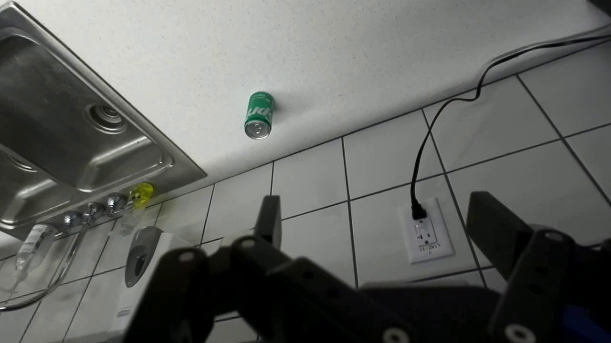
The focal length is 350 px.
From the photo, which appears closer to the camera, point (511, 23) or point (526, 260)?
point (526, 260)

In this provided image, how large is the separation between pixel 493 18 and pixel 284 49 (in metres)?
0.394

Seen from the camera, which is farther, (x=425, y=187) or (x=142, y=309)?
(x=425, y=187)

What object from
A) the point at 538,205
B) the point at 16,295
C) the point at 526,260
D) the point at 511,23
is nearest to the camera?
the point at 526,260

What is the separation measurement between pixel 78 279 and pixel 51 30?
67.0cm

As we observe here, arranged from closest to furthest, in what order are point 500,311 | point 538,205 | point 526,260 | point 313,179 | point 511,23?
point 500,311 → point 526,260 → point 538,205 → point 511,23 → point 313,179

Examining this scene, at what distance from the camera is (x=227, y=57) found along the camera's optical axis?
71.1 centimetres

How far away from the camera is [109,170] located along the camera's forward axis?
1.022 metres

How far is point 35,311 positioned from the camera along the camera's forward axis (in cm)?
98.2

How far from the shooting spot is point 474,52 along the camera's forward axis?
696 mm

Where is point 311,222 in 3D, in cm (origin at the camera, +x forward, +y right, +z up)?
(73.8, 0.8, -10.6)

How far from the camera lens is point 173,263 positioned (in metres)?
0.105

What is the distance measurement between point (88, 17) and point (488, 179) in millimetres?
793

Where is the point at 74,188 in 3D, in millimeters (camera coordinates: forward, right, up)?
(1039, -691, -49)

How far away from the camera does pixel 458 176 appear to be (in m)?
0.644

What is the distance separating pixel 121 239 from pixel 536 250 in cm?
111.5

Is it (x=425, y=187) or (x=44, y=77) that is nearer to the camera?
(x=425, y=187)

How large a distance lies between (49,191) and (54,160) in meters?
0.145

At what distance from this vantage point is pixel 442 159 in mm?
684

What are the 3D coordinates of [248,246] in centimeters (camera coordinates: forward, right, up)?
(11.4, -1.9, -2.4)

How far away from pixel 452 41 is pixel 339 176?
0.353 meters

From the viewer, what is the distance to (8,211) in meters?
1.146

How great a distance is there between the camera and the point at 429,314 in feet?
0.287
